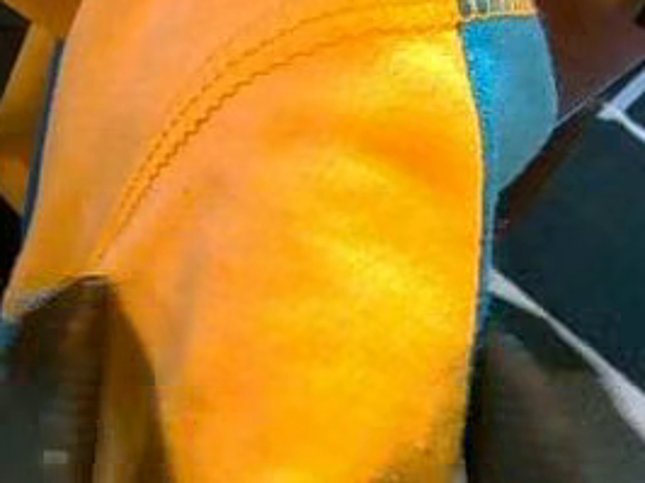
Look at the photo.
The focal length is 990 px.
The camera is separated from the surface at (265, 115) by 9.9 cm.
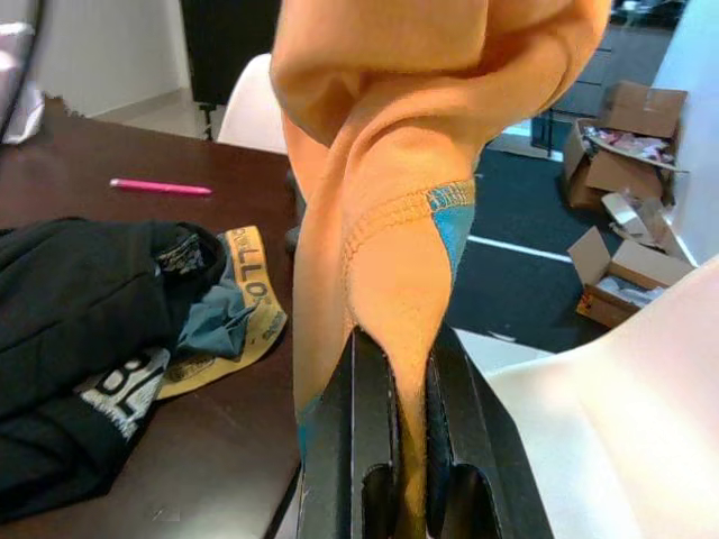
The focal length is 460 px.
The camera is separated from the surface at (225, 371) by 35.7 cm.
